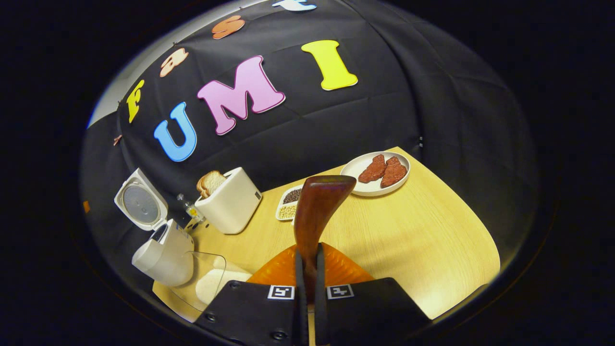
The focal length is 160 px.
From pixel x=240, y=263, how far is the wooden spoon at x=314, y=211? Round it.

Pixel x=240, y=263 and the wooden spoon at x=314, y=211 are 14 inches apart.

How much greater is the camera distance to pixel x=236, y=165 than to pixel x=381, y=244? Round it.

The difference in camera distance, pixel x=236, y=165 minus pixel x=381, y=244, is 18 inches.

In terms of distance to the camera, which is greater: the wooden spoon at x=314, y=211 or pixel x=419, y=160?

Of the wooden spoon at x=314, y=211 and pixel x=419, y=160, the camera is farther from pixel x=419, y=160.

